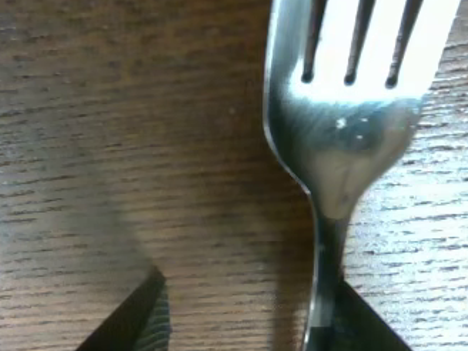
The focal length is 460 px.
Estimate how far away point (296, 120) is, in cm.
7.1
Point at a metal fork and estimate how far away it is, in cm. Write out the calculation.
Location: (340, 119)
Edges: (264, 87), (412, 136)
Apparent size = √((412 − 264)² + (136 − 87)²) = 156 px
Actual size ≈ 2.5 cm
Distance from the camera = focal length × actual size ÷ apparent size = 460 × 2.5 ÷ 156 = 7.4 cm
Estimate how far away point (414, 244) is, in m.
0.088
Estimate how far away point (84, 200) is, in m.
0.085
